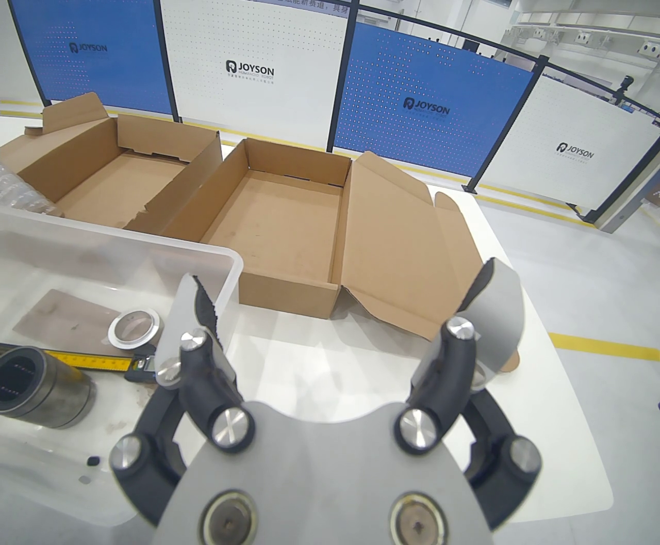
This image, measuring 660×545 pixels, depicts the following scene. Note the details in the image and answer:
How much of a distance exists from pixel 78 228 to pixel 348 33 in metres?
2.28

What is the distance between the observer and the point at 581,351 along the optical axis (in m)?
1.30

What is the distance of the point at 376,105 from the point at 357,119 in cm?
19.3

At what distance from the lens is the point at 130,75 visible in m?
2.04

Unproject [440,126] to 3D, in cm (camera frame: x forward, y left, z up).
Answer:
(213.4, -97.4, 119.6)

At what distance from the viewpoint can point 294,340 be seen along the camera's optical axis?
28.7 centimetres

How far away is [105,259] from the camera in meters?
0.26

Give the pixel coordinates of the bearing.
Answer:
(36, 379)

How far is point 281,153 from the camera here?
1.585 feet

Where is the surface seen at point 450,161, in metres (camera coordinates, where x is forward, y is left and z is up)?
(2.343, -1.168, 0.972)

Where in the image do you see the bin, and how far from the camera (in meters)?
(227,258), 0.234 meters

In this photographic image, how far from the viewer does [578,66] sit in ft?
6.94

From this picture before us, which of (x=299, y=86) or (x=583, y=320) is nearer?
(x=583, y=320)

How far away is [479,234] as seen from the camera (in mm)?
496

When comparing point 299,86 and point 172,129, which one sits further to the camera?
point 299,86

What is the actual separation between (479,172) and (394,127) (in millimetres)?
960

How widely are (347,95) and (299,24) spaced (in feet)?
1.99

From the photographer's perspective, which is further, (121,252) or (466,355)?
(121,252)

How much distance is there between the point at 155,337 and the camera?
0.25 metres
